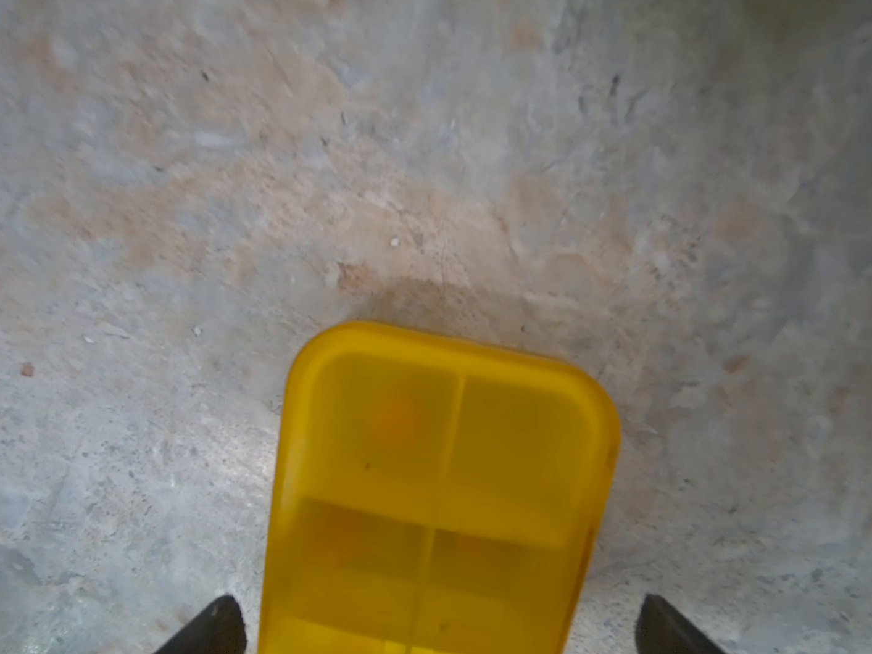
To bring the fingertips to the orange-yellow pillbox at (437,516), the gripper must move zero centimetres right, two centimetres up and one centimetre forward.
